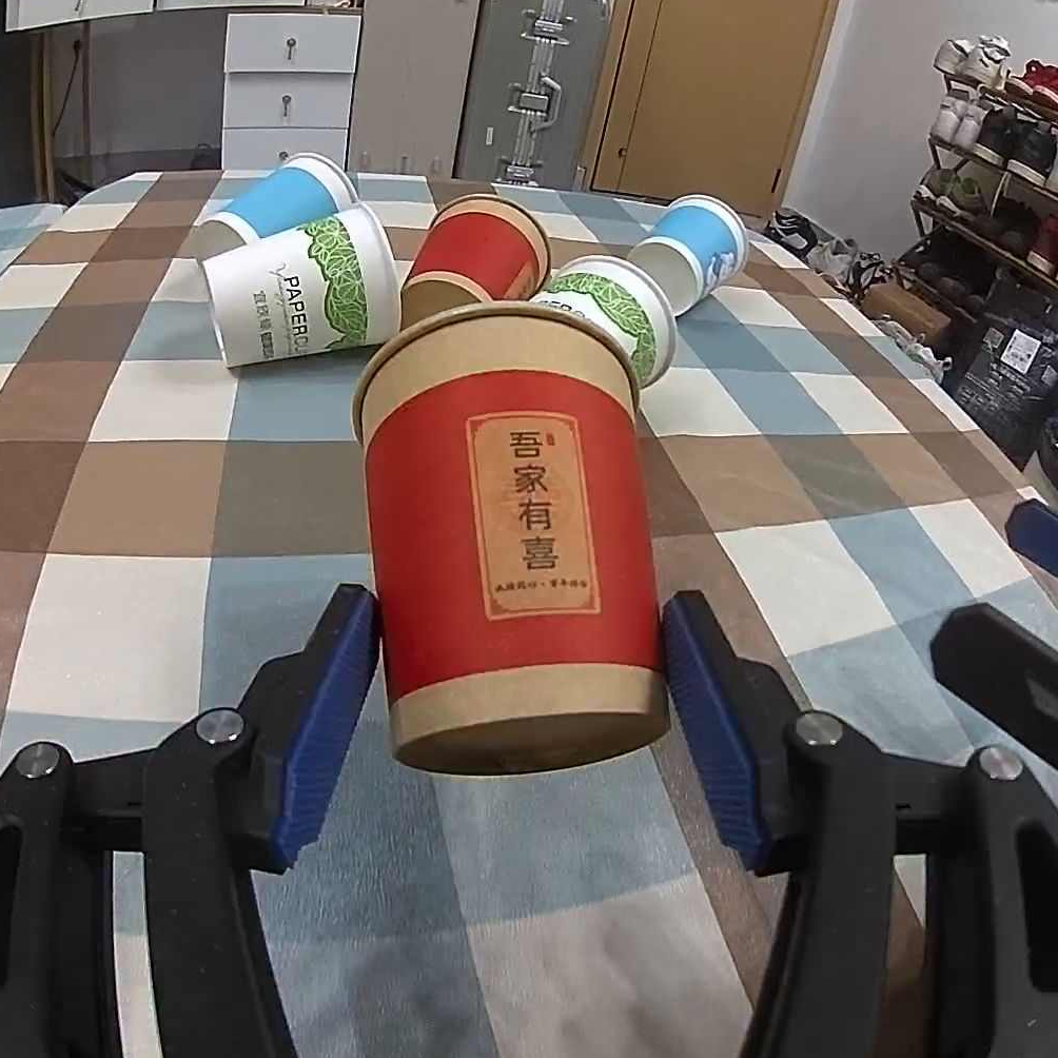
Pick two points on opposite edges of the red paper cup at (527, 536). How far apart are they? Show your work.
True size ≈ 5.4 cm
Endpoints: (371, 552), (648, 524)
Size in pixels = sqrt((648 - 371)^2 + (552 - 524)^2) = 278 px
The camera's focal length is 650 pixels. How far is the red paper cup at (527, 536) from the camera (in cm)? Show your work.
Depth = focal length * true size / size in pixels = 650 * 5.4 / 278 = 12.6 cm
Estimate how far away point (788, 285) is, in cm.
53.9
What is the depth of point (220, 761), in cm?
7.0
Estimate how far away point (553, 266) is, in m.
0.463
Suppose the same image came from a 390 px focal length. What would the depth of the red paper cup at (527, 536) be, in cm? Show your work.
Depth = focal length * true size / size in pixels = 390 * 5.4 / 278 = 7.6 cm
